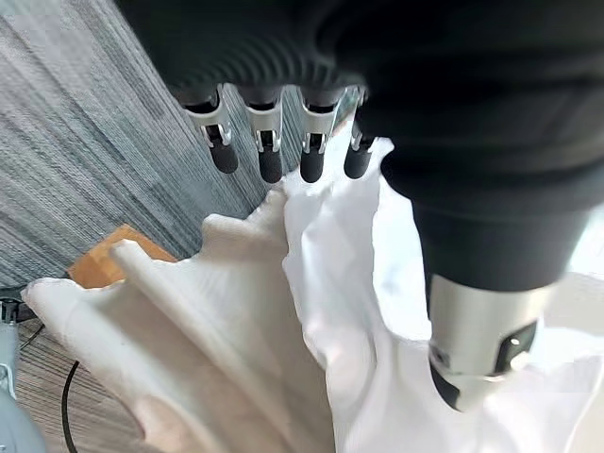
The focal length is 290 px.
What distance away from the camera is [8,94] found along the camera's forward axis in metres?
0.490

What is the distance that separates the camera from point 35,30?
1.581ft

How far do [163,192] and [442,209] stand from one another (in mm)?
764

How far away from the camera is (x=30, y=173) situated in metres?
0.547

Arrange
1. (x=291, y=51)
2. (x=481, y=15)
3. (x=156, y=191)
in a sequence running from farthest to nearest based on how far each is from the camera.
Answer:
(x=156, y=191)
(x=291, y=51)
(x=481, y=15)

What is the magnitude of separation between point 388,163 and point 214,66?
0.152 feet

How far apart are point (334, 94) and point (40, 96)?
0.647m

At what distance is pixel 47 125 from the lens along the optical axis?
538 millimetres

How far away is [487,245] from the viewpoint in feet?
0.198

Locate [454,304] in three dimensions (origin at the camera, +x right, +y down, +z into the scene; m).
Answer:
(0.036, 0.015, 0.074)

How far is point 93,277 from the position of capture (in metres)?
0.608

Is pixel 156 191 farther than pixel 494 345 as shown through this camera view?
Yes

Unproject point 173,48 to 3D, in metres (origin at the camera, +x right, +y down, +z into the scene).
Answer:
(-0.030, -0.044, 0.067)

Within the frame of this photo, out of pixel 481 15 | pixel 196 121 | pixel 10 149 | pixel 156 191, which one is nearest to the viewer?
pixel 481 15

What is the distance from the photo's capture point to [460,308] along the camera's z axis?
0.073m

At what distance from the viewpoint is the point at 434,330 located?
0.085 metres

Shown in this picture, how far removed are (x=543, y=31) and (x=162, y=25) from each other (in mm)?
68

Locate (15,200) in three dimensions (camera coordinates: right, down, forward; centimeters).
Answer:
(-54.5, -8.0, 54.7)

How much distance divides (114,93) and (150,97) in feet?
0.214

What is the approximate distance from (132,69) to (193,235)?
0.394 m

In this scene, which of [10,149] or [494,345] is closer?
[494,345]

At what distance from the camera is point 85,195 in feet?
2.019

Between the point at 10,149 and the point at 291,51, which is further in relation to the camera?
the point at 10,149
